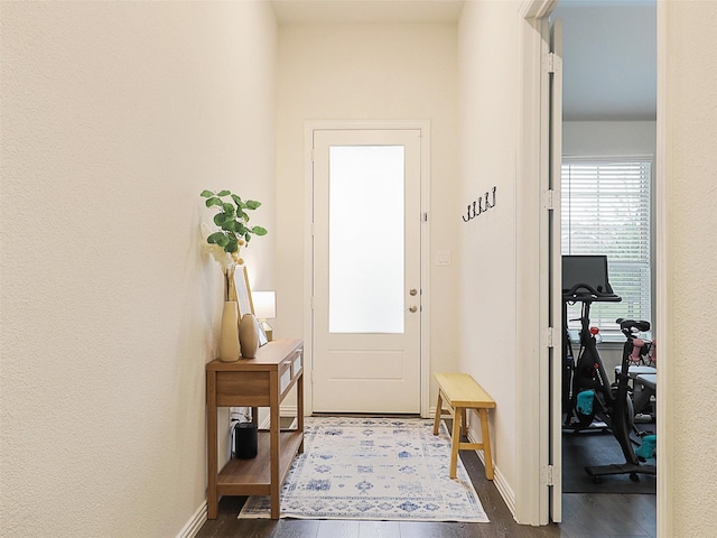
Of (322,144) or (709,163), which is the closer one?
(709,163)

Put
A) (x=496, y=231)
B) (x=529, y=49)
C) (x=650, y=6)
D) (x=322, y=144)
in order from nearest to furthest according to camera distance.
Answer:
(x=529, y=49) < (x=496, y=231) < (x=650, y=6) < (x=322, y=144)

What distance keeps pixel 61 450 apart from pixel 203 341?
3.96 feet

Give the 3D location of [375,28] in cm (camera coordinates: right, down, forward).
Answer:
(15, -201, 476)

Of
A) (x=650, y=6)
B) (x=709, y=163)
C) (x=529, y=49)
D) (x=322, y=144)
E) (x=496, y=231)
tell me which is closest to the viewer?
(x=709, y=163)

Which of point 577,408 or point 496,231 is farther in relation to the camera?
point 577,408

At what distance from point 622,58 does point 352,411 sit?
3585 mm

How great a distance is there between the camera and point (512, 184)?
2.83 m

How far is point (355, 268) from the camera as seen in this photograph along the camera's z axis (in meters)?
4.75

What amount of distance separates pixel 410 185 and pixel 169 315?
2894mm

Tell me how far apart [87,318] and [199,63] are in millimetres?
1500

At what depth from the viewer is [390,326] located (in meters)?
4.73

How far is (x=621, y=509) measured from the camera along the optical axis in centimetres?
282

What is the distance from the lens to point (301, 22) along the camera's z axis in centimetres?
473

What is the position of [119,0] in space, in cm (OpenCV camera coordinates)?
(-75, -84, 179)

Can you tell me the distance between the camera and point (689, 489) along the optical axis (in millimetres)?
1285

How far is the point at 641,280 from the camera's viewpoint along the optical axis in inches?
213

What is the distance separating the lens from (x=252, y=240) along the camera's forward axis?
379 cm

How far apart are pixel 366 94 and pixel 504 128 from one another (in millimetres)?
1995

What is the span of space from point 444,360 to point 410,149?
1.77 meters

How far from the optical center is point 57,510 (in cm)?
144

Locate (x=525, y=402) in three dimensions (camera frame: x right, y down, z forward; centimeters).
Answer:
(79, 63, 268)

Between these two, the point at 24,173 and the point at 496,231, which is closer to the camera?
the point at 24,173
